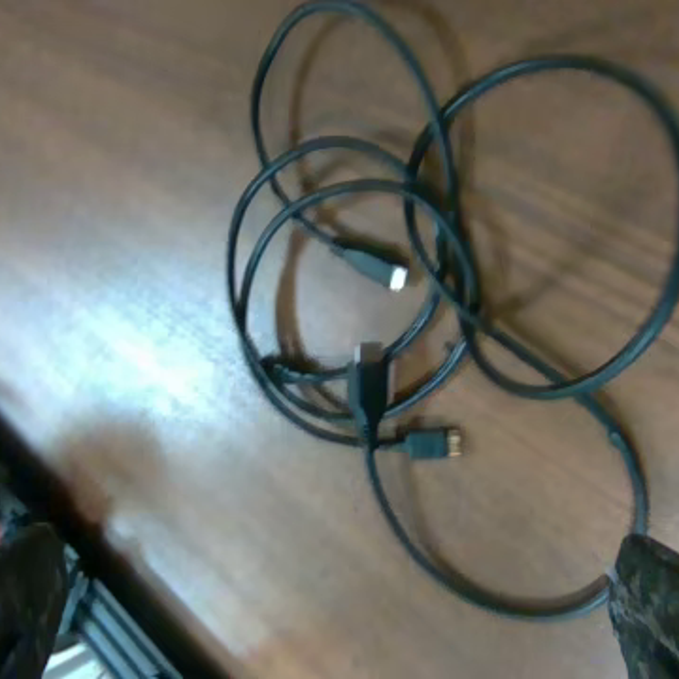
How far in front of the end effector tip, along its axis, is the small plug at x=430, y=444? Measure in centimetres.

Close to 17.9 centimetres.

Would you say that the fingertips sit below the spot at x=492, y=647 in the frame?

No.

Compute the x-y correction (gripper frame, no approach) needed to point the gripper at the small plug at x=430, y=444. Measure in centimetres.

Go 4.1 centimetres right and 10.0 centimetres down.

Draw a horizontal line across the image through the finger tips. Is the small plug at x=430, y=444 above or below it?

In the image, the small plug at x=430, y=444 is above the finger tips.

